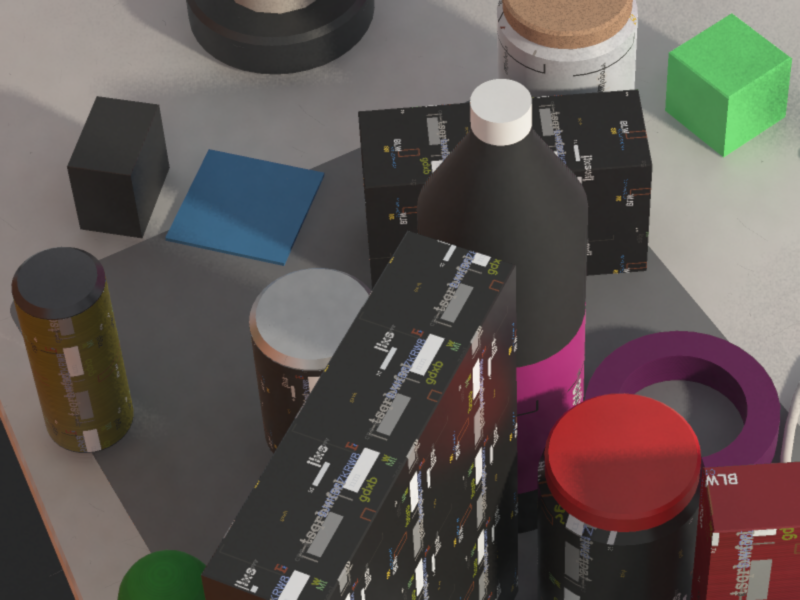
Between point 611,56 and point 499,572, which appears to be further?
point 611,56

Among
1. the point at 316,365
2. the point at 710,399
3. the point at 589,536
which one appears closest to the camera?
the point at 589,536

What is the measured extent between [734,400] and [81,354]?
15.25 inches

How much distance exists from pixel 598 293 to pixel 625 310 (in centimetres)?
2.1

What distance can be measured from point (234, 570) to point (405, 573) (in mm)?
117

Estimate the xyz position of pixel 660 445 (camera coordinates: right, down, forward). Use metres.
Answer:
(0.135, 0.075, 1.256)

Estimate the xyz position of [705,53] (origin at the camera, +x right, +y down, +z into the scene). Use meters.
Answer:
(0.196, -0.158, 1.562)

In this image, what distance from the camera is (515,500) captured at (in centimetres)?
129.9

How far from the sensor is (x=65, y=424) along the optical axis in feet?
4.668

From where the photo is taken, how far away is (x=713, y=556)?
1.191m

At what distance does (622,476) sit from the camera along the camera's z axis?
1244 millimetres

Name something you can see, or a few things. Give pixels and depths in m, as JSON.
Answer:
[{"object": "cube", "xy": [727, 84], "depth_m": 1.544}, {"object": "block", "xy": [118, 167], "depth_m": 1.514}]

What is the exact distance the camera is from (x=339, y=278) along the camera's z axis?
138.2cm

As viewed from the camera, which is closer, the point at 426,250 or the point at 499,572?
the point at 426,250

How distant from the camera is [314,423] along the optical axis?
43.21 inches

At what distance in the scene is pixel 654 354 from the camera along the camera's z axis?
4.747 ft

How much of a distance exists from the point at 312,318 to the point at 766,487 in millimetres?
299

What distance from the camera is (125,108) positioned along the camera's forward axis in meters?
1.547
